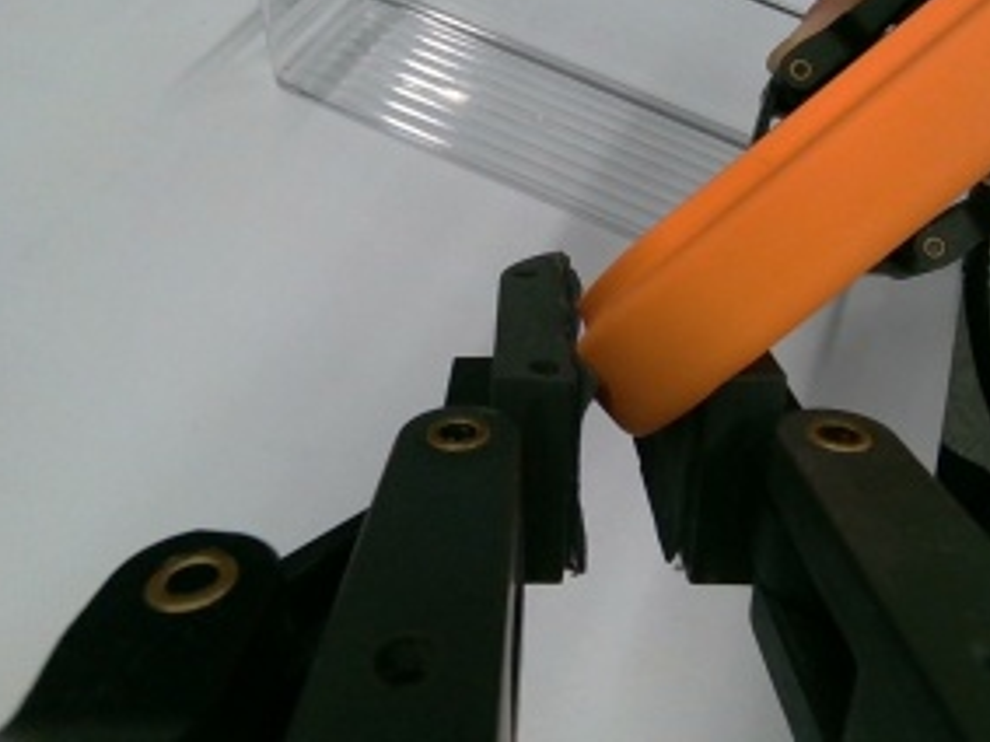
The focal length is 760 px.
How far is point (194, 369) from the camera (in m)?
0.281
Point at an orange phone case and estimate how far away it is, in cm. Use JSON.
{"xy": [851, 166], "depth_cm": 8.3}
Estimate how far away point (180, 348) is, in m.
0.285
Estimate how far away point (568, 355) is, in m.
0.090
